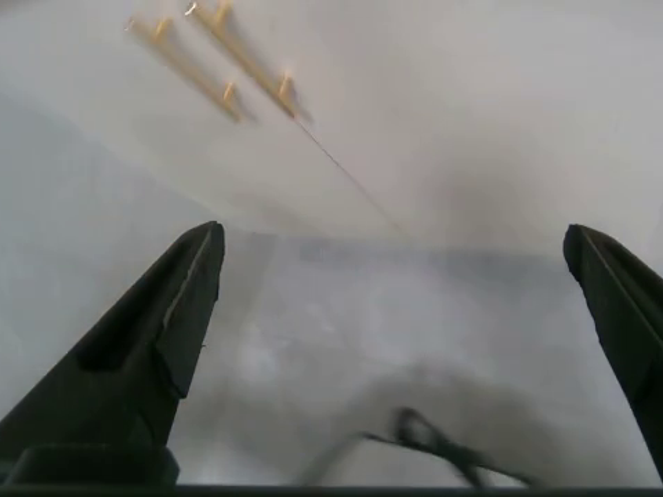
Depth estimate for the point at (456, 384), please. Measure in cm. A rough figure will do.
approx. 85 centimeters
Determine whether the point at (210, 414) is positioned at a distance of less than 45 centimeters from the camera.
no
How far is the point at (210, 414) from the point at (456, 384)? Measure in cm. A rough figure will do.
approx. 58 centimeters
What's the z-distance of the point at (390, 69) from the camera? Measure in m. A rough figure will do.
approx. 0.39 meters
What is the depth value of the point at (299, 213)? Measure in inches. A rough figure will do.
approx. 32 inches
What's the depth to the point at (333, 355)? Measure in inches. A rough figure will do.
approx. 40 inches
